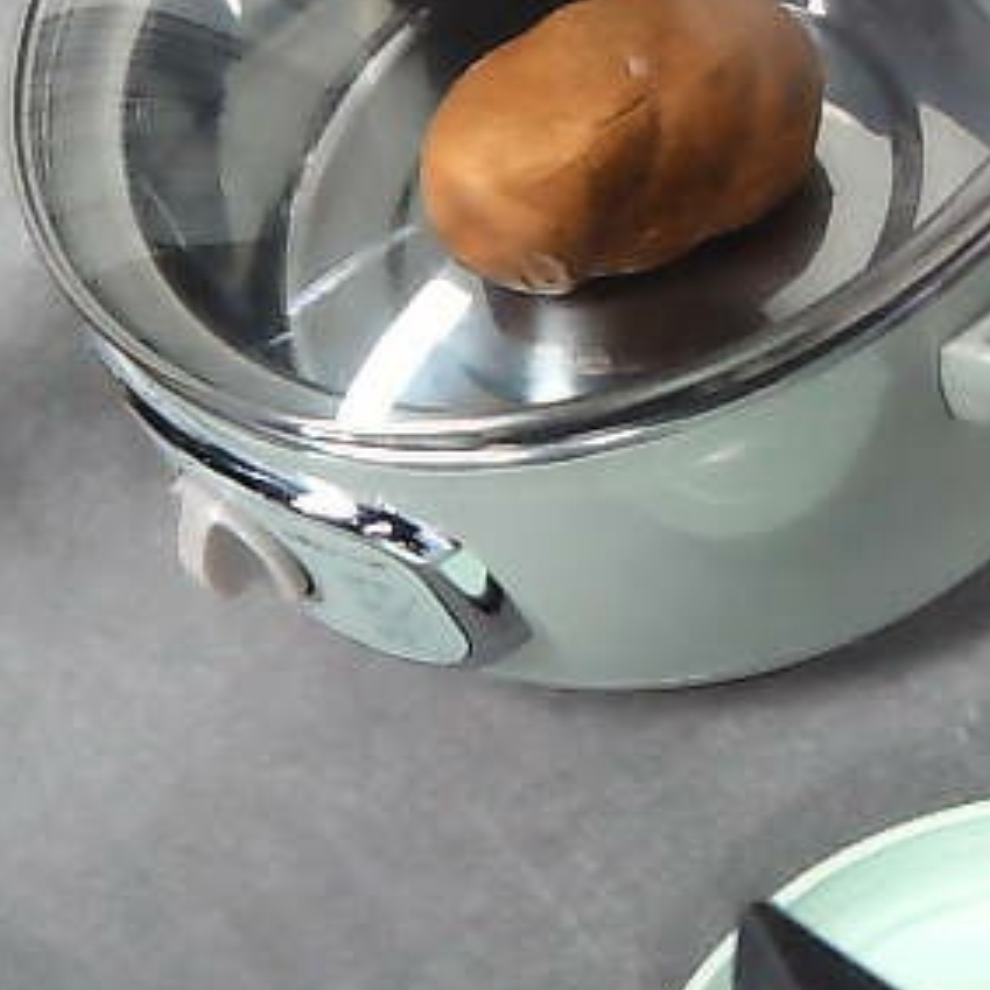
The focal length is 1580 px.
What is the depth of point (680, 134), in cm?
34.7
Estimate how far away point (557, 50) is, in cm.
35.3
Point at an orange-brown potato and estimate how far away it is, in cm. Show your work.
Location: (624, 131)
Opposite edges: (433, 226), (808, 39)
Apparent size = √((808 - 433)² + (226 - 39)²) = 419 px
True size ≈ 9.3 cm
Depth = focal length × true size / apparent size = 1580 × 9.3 / 419 = 35.1 cm
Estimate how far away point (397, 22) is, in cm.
44.0
